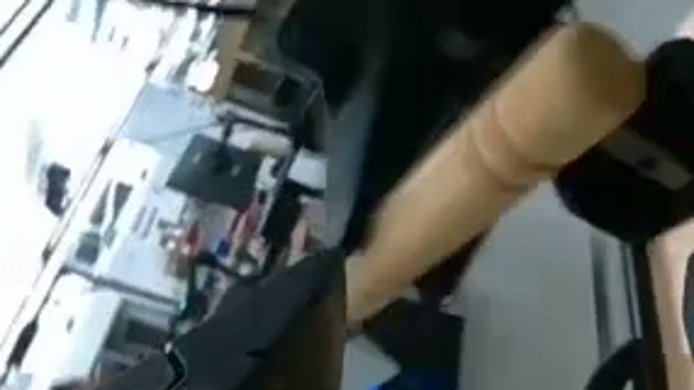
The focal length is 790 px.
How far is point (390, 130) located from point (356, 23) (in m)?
0.041

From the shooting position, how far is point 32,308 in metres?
4.148

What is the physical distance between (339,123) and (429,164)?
0.039m

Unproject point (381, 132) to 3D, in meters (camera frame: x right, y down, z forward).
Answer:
(0.008, -0.013, 0.168)

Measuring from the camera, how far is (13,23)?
4.160m

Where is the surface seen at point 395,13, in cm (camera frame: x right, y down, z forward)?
(1.2, -4.2, 18.0)

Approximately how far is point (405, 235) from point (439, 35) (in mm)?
58

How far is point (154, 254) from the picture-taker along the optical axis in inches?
168.01

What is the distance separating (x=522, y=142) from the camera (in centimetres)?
13.1

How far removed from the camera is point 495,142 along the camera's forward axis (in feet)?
0.443

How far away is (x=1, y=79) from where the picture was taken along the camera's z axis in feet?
13.671

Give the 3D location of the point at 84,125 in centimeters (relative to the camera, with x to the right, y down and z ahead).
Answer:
(-137.6, -37.8, 443.9)

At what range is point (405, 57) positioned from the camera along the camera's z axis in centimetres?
17.6

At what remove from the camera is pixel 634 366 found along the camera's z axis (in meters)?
0.612

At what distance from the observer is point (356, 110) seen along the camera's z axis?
0.582ft
